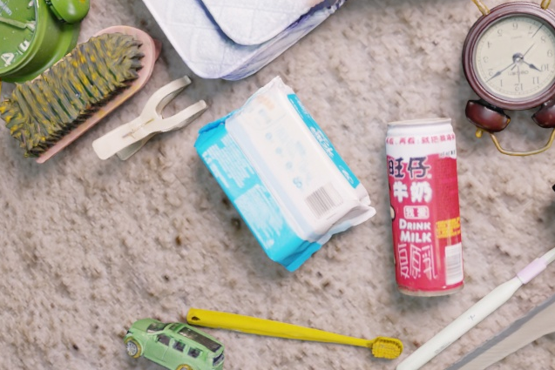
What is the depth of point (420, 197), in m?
0.595
